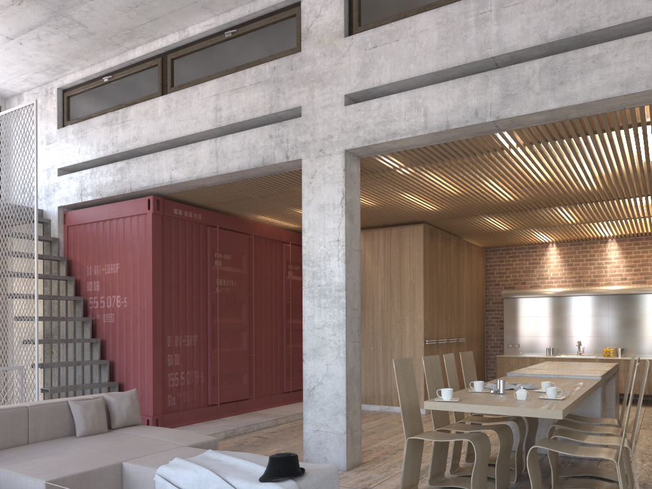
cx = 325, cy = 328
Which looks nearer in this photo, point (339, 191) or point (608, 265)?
point (339, 191)

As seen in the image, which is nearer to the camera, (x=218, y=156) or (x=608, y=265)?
(x=218, y=156)

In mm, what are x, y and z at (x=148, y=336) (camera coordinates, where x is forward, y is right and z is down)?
(7331, -2337, 103)

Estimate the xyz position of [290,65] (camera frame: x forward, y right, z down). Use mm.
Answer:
(6006, -387, -2833)

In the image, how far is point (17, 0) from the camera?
6.24 meters

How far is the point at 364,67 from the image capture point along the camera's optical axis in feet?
18.1

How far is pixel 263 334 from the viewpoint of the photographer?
30.6 ft

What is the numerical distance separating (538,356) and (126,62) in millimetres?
8937

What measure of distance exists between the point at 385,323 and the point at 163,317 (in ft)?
12.9

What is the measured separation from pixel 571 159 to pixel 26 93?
26.0 ft

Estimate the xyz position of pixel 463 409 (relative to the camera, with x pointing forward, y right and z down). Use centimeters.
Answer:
(417, 103, 61)

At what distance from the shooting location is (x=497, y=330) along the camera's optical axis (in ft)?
41.5

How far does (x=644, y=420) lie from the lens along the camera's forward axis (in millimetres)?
8628

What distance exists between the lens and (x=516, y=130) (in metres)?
5.14

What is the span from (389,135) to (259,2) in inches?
93.5

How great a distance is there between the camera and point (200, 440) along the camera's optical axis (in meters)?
5.00

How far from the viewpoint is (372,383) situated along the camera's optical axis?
9864 mm

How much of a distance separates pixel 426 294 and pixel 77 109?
6.08 m

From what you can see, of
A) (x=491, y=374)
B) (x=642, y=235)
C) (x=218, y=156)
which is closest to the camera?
(x=218, y=156)

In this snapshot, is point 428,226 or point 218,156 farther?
point 428,226

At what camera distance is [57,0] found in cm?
624

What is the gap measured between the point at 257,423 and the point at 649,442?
511 centimetres

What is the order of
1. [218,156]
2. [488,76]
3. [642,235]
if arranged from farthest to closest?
1. [642,235]
2. [218,156]
3. [488,76]
